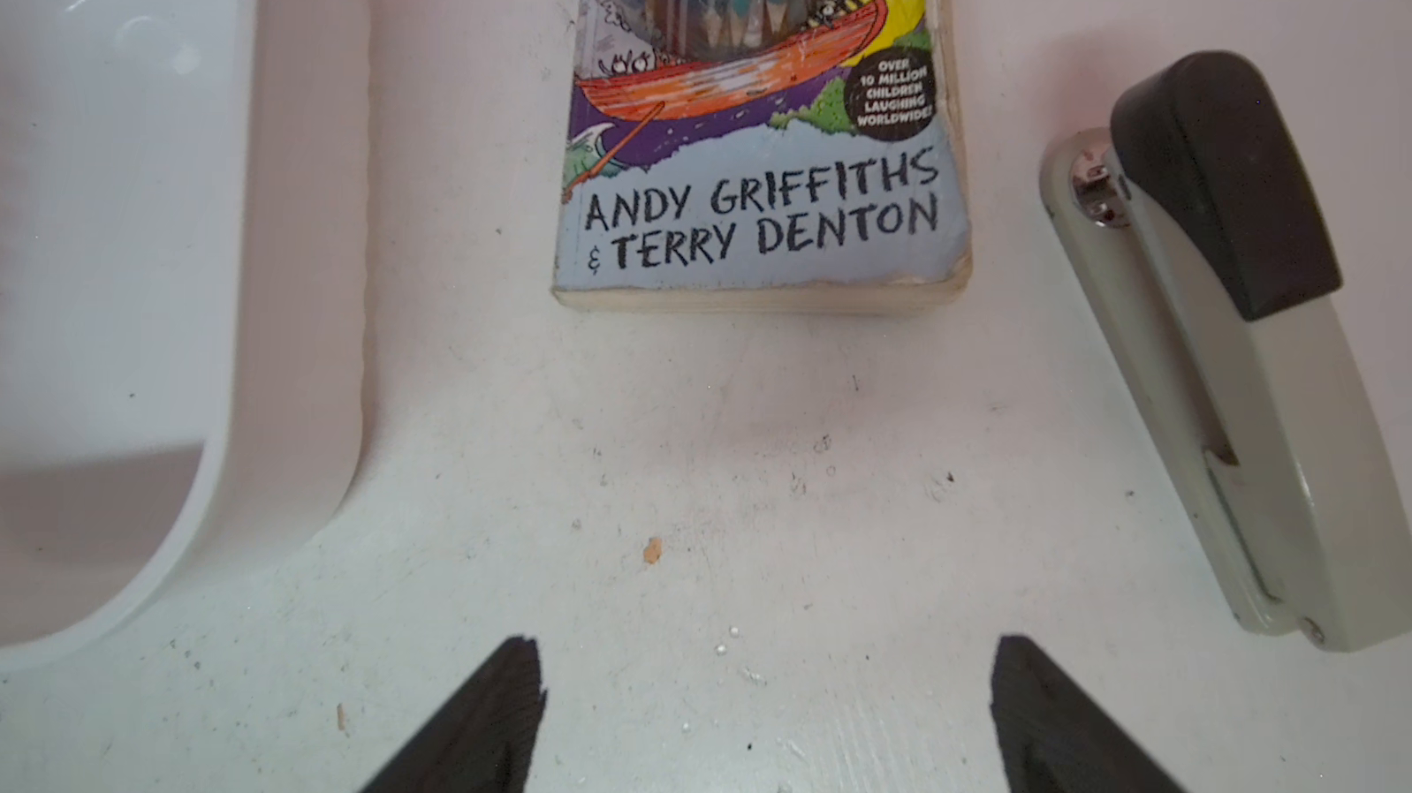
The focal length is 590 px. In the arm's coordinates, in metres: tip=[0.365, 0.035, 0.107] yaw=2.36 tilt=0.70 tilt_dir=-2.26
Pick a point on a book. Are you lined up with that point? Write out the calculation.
Book: at (765, 181)
Going straight down, the gripper lands at: (777, 576)
Gap right in the picture ≈ -0.001 m
Gap up in the picture ≈ 0.115 m
Picture right, in the arm's axes = (cos(yaw), sin(yaw)) = (cos(2.36), sin(2.36)) = (-0.710, 0.704)
Picture up, in the arm's axes = (-sin(yaw), cos(yaw)) = (-0.704, -0.710)
Move = gap right × picture right + gap up × picture up = -0.001 × (-0.710, 0.704) + 0.115 × (-0.704, -0.710) = (-0.080, -0.082) m
New position = tip + move = (0.365, 0.035) + (-0.080, -0.082) = (0.285, -0.047) m
Length of the move = √((-0.080)² + (-0.082)²) = 0.115 m
Lined up (within 0.02 m)? 0.115 ≥ 0.02, so no
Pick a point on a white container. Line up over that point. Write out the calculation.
White container: at (158, 8)
Going straight down, the gripper lands at: (777, 576)
Gap right in the picture ≈ -0.243 m
Gap up in the picture ≈ 0.202 m
Picture right, in the arm's axes = (cos(yaw), sin(yaw)) = (cos(2.36), sin(2.36)) = (-0.710, 0.704)
Picture up, in the arm's axes = (-sin(yaw), cos(yaw)) = (-0.704, -0.710)
Move = gap right × picture right + gap up × picture up = -0.243 × (-0.710, 0.704) + 0.202 × (-0.704, -0.710) = (0.030, -0.314) m
New position = tip + move = (0.365, 0.035) + (0.030, -0.314) = (0.395, -0.279) m
Length of the move = √(0.030² + (-0.314)²) = 0.315 m
Lined up before the move (within 0.02 m)? 0.315 ≥ 0.02, so no
